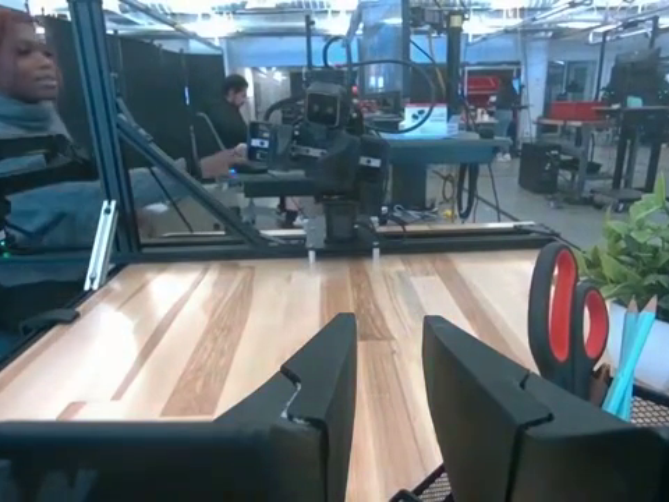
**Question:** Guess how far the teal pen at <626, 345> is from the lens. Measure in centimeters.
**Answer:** It's 23.9cm away.

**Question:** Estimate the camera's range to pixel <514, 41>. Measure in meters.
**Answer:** 4.216m from the camera.

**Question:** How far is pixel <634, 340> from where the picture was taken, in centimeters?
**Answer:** Roughly 23.4cm from the viewpoint.

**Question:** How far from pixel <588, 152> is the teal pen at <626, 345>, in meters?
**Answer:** That's roughly 4.685m.

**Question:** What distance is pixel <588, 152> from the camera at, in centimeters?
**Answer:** Looks like 422.1cm.

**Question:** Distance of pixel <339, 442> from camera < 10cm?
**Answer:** Yes.

